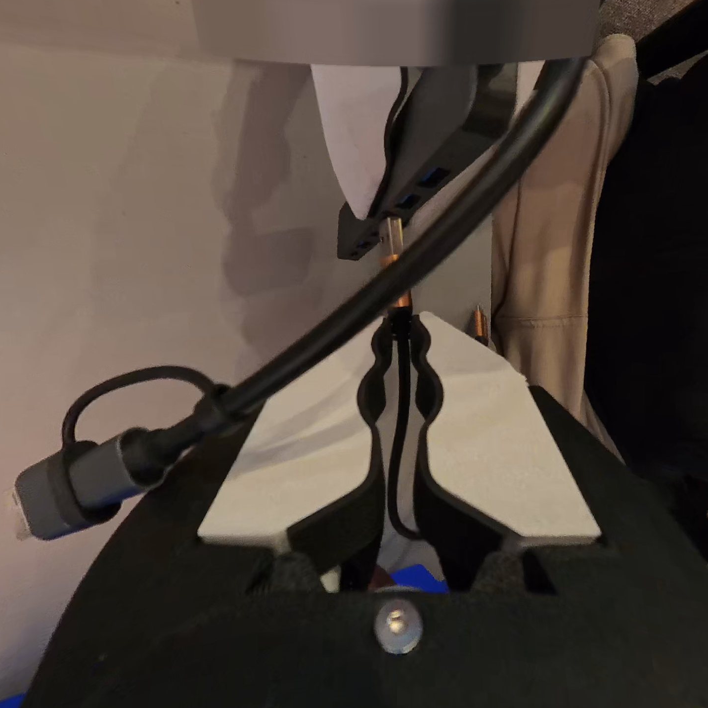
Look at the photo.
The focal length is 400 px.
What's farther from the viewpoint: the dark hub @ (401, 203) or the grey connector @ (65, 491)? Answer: dark hub
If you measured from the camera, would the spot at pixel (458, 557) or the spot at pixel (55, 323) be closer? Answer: spot at pixel (458, 557)
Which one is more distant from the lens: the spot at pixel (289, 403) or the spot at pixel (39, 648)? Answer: spot at pixel (39, 648)
